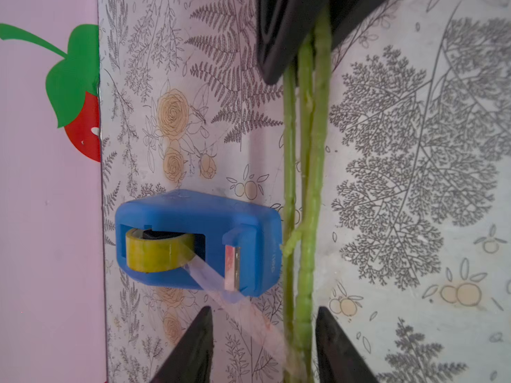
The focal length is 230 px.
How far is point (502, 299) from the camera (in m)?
0.104
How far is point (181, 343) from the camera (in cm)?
7.1
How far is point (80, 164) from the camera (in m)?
0.256
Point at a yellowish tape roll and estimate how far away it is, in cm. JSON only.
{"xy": [160, 255], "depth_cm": 13.4}
